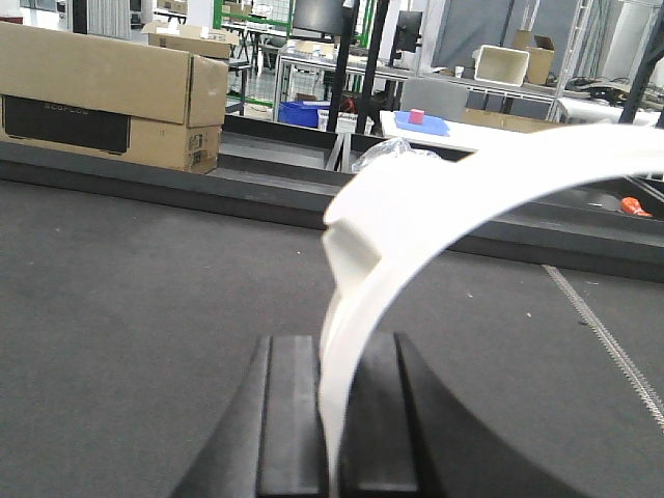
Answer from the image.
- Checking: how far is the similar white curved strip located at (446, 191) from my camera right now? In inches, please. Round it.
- 3in.
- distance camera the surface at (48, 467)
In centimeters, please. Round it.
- 45cm.
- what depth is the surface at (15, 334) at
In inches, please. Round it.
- 24in.
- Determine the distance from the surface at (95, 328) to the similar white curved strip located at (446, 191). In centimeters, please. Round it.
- 65cm.
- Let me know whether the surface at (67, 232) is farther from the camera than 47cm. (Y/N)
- Y.
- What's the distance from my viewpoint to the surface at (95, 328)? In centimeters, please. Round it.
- 64cm.
